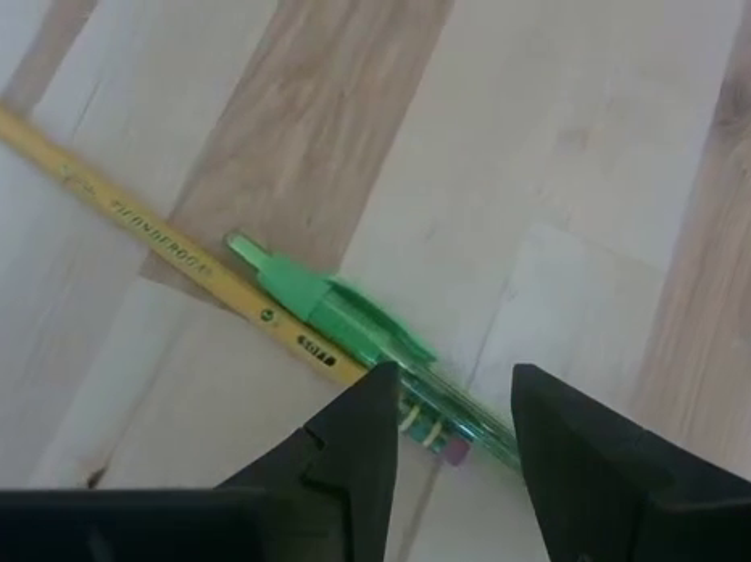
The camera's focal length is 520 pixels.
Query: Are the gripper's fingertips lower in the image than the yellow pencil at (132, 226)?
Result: Yes.
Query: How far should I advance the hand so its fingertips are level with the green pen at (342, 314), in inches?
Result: 0.9 in more.
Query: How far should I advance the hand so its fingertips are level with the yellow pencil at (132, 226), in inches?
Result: 1.4 in more.
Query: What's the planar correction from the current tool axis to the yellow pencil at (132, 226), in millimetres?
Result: Go 81 mm to the left and 25 mm up.
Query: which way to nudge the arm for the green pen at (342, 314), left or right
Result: Left!
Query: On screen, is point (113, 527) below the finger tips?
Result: Yes.
